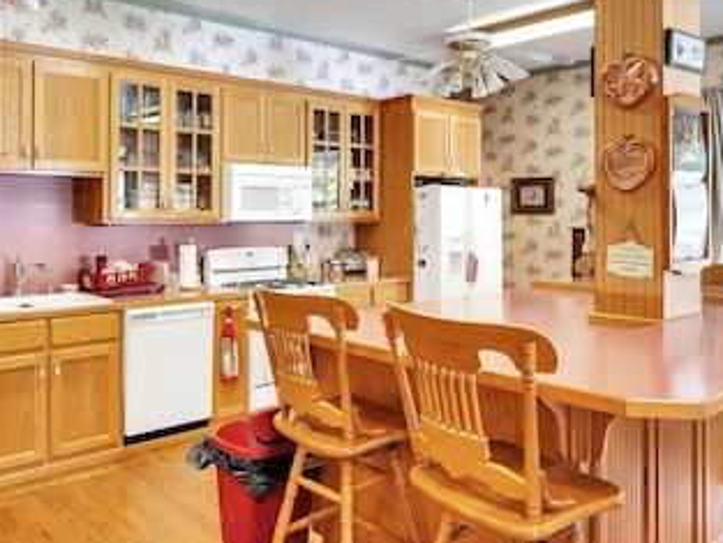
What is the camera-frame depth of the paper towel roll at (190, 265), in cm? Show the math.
Edge pixels: (186, 242), (190, 290)
Actual size parallel to the image plane: about 30.7 cm
Apparent size = sqrt((190 - 186)^2 + (290 - 242)^2) = 48 px
Focal length: about 670 px
Distance from the camera = focal length * actual size / apparent size = 670 * 30.7 / 48 = 428.5 cm
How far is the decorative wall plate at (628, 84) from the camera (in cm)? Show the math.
Edge pixels: (648, 59), (608, 101)
Actual size parallel to the image plane: about 20.5 cm
Apparent size = sqrt((648 - 608)^2 + (101 - 59)^2) = 58 px
Distance from the camera = focal length * actual size / apparent size = 670 * 20.5 / 58 = 236.8 cm
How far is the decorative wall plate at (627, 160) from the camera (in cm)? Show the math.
Edge pixels: (598, 162), (656, 162)
Actual size parallel to the image plane: about 20.5 cm
Apparent size = 656 - 598 = 58 px
Distance from the camera = focal length * actual size / apparent size = 670 * 20.5 / 58 = 236.8 cm
